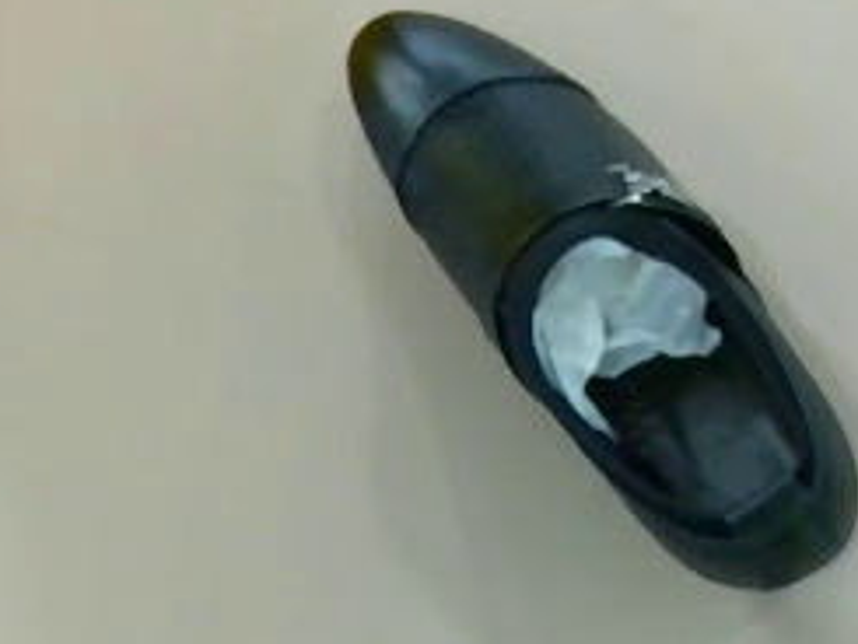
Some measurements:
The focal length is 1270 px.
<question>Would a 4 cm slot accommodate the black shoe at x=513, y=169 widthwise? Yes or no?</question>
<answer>no</answer>
